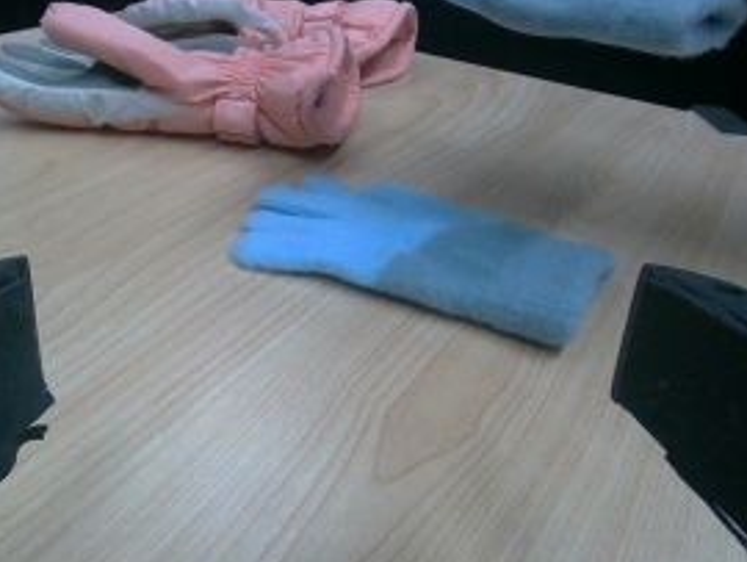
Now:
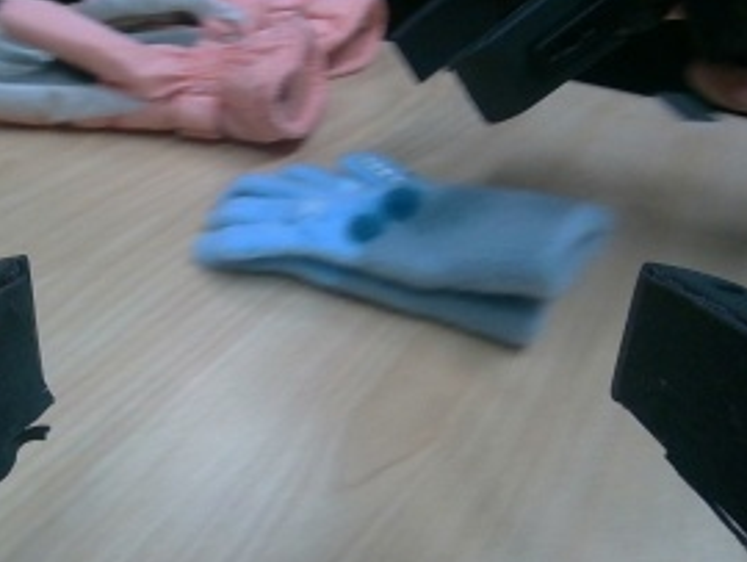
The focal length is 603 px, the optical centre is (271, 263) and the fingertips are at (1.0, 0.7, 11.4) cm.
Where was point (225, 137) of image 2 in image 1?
[262, 141]
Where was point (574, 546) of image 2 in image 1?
[609, 545]
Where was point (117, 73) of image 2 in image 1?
[158, 78]
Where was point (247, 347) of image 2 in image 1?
[286, 342]
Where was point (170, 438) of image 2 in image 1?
[211, 426]
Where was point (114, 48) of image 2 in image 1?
[155, 54]
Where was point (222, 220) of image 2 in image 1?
[262, 220]
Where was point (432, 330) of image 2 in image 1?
[470, 330]
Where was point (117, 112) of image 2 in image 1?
[158, 115]
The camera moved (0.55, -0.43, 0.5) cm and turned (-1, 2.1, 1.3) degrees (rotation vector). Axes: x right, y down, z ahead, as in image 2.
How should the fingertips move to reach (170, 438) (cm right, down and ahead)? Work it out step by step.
Match in image 1: (211, 426)
Lens distortion: small
Without the rotation = (211, 426) rotated by (1, -2.1, -1.3) degrees = (193, 417)
Shift in x = 193 - 170 = 23 px
Pixels from centre = 193 - 271 = -78 px
Depth = (focal length · move right - pixels from centre · move ahead) / shift = (603 · 0.55 - (-78) · 0.5) / 23 = (331.65 - (-39)) / 23 = 370.65 / 23 = 16.1 cm
Right of the camera = (x - centre x) · depth / focal length = (170 - 271) · 16.1 / 603 = -2.7 cm
Down from the camera = (y - centre y) · depth / focal length = (438 - 263) · 16.1 / 603 = 4.7 cm
Offset = (right, down, depth) - fingertips = (-2.7, 4.7, 16.1) - (1.0, 0.7, 11.4) = (-3.7, 4.0, 4.7) cm
Is that point where the fingertips would close? no
